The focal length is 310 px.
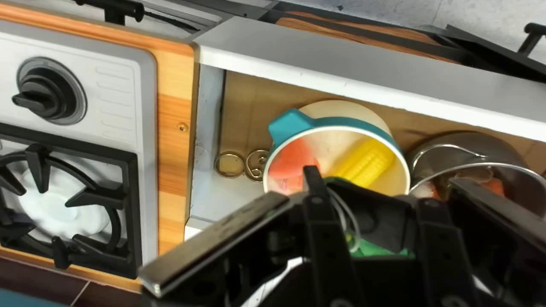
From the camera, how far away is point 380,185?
294mm

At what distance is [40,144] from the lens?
0.23 meters

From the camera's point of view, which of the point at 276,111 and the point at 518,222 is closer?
the point at 518,222

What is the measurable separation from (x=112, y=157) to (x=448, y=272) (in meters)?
0.22

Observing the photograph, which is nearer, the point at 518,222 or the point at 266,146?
the point at 518,222

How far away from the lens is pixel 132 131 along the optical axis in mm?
222

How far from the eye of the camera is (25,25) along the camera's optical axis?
197 millimetres

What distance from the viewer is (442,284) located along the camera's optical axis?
0.243ft

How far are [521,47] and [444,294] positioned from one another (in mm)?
779

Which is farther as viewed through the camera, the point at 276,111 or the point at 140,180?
the point at 276,111

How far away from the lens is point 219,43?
0.732 ft

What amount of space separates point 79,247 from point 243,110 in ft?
0.64

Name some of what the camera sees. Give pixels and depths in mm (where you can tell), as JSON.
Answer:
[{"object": "toy", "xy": [375, 249]}, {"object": "yellow corn", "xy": [367, 162], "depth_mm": 294}]

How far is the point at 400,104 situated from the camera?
216 mm

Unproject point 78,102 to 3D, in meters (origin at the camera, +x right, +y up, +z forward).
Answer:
(-0.132, 0.035, 0.214)

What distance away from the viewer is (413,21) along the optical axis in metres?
0.69

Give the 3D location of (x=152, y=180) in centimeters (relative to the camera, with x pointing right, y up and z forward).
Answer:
(-9.7, -2.2, 25.3)

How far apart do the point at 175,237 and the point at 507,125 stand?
11.03 inches
